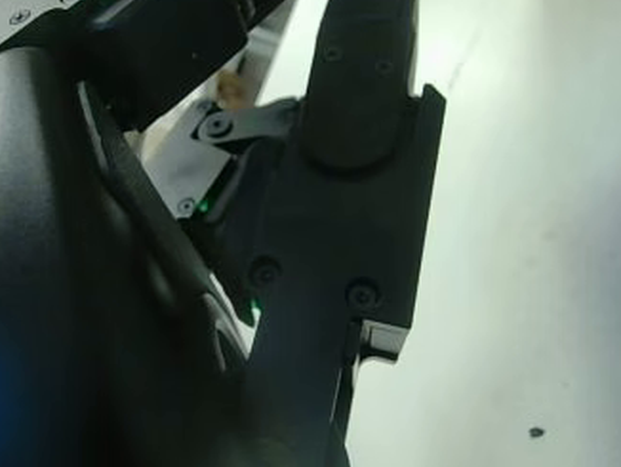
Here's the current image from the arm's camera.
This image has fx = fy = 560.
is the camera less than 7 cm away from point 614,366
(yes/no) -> no
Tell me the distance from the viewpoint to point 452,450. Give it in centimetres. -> approx. 18.4 cm
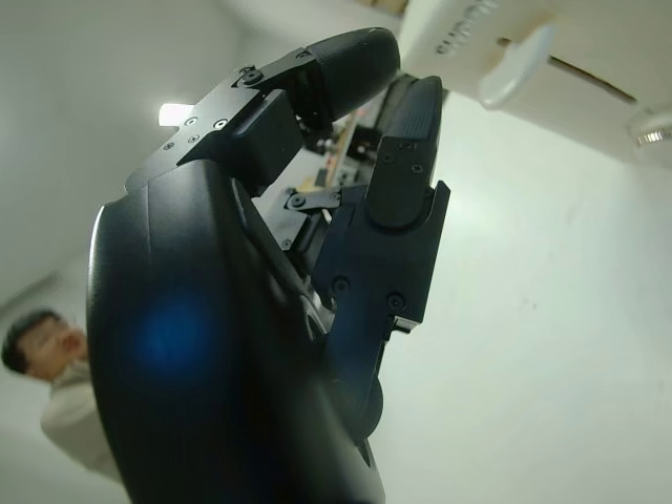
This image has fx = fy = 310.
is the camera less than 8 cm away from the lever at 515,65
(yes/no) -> no
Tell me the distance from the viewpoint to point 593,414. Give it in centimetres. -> approx. 19.5 cm
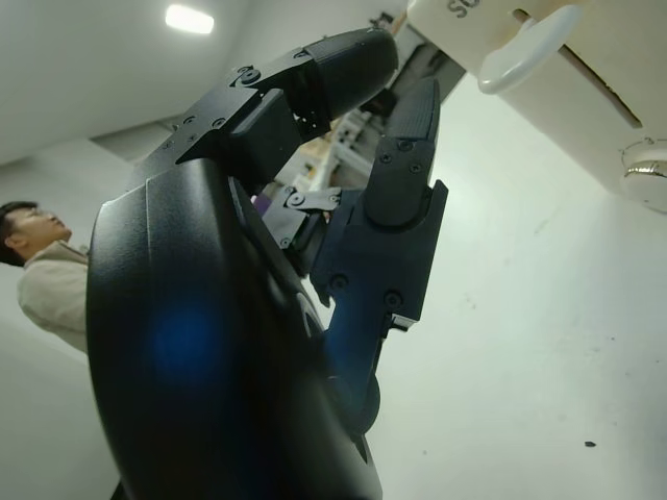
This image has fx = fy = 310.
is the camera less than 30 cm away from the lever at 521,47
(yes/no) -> yes
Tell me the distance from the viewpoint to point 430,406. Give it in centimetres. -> approx. 25.4 cm
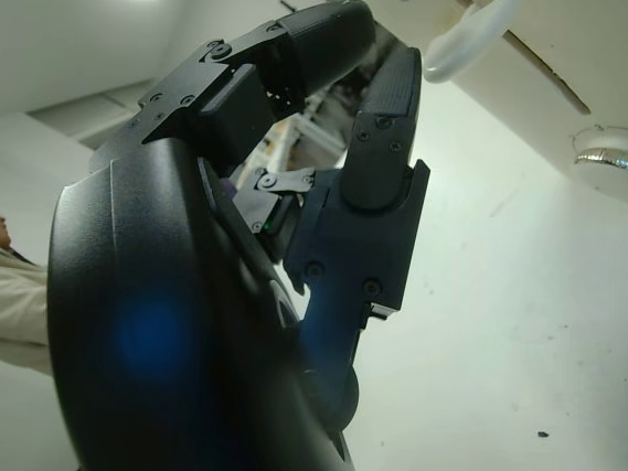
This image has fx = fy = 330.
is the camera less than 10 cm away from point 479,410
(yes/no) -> no
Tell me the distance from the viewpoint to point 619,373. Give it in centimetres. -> approx. 15.9 cm
